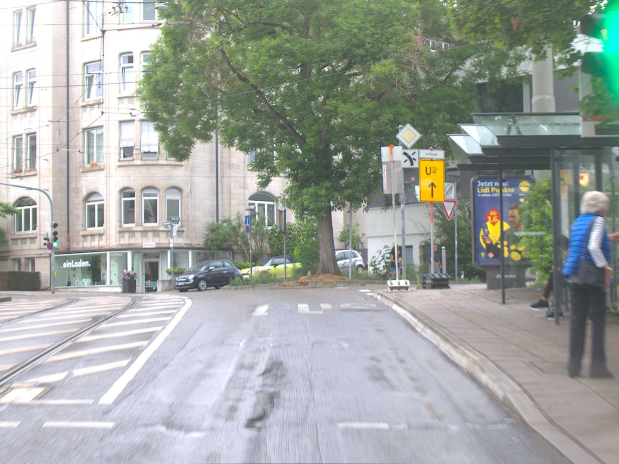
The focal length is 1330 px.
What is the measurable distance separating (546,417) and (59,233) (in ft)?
220

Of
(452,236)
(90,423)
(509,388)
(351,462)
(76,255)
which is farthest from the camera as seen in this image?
(76,255)

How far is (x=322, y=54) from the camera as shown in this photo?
46629 mm

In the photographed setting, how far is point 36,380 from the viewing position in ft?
42.7

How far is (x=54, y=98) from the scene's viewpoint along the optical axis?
75.7m

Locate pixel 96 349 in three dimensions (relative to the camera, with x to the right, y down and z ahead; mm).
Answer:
(-2539, 1393, 15814)

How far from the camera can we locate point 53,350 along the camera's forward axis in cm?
1575

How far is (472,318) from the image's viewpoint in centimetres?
1855

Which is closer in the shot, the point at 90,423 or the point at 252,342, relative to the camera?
the point at 90,423

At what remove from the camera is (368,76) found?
151 feet

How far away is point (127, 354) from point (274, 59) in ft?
105

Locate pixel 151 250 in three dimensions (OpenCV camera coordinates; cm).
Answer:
(-852, 100, 7132)

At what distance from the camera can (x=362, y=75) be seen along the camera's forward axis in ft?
153

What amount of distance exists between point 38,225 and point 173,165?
400 inches

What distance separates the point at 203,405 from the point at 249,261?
54.2 metres

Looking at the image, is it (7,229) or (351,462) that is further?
(7,229)

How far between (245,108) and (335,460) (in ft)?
137

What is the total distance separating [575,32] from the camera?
51.5 feet

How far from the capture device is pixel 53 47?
76.0 metres

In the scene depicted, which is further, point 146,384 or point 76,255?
point 76,255

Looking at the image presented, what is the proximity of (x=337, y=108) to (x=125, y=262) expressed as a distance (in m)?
27.9

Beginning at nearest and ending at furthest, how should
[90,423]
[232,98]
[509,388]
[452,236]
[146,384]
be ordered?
[90,423]
[509,388]
[146,384]
[452,236]
[232,98]

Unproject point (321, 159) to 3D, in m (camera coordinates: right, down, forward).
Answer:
(0.45, -2.68, 49.14)
